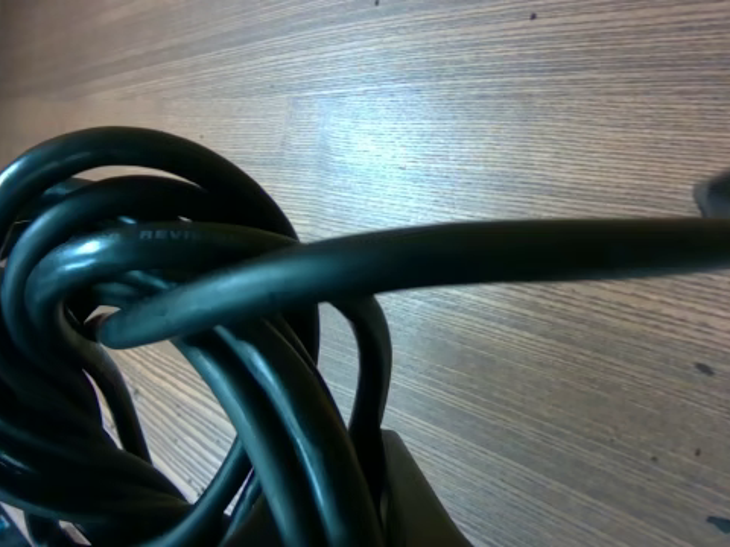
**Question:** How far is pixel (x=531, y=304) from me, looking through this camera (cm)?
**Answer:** 24.6 centimeters.

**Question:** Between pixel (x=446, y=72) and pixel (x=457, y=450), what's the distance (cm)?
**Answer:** 20.9 centimeters.

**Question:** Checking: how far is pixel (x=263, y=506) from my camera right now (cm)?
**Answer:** 6.3 centimeters.

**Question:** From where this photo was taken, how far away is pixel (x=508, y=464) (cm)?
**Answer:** 24.9 centimeters.

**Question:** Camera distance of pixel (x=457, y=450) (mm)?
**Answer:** 264 millimeters.

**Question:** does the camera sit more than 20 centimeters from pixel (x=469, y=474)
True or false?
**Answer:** True.

